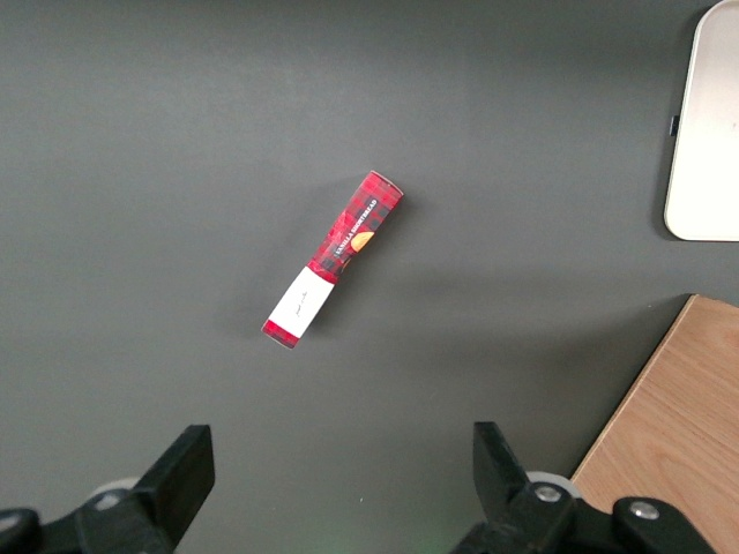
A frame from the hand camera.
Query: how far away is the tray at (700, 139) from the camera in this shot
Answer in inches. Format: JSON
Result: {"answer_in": 20.4}
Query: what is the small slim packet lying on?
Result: it's lying on a plain grey surface.
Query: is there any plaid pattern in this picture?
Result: yes, there is.
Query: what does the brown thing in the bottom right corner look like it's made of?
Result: it looks like it's made of wood, or something with a wood-grain finish.
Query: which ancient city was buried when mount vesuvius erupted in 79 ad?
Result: pompeii was buried by that eruption.
